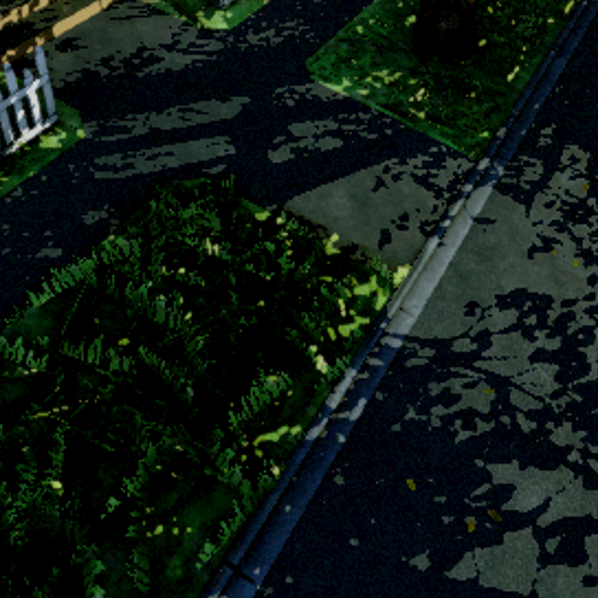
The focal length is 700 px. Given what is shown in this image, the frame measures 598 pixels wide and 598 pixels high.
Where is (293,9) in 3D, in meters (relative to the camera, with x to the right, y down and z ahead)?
(-0.09, -4.41, 10.05)

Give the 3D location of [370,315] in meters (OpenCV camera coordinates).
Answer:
(0.73, 0.10, 7.16)

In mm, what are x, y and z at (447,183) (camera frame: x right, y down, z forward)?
(1797, -1429, 8283)

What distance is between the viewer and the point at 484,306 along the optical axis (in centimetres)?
730

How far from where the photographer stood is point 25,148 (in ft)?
26.1

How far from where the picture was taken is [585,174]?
28.0ft

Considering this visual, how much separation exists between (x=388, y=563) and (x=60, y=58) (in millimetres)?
7026

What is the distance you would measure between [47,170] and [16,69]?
6.09 ft

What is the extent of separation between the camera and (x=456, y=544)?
5.97 meters

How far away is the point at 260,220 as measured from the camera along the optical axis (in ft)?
25.1

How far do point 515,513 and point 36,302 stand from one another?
4560 millimetres

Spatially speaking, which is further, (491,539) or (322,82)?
(322,82)

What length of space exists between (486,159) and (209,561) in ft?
17.9

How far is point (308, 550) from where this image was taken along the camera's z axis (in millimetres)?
5910

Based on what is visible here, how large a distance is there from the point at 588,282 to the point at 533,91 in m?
3.40

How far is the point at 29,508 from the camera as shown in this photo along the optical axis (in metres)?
5.80

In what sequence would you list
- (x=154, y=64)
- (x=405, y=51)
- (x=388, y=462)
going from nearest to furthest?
(x=388, y=462) → (x=154, y=64) → (x=405, y=51)

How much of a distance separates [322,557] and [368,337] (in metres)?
1.97

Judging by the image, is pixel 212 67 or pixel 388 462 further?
pixel 212 67

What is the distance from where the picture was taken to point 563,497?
245 inches

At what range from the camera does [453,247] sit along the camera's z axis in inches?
305

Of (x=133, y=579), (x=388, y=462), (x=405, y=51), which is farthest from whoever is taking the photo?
(x=405, y=51)
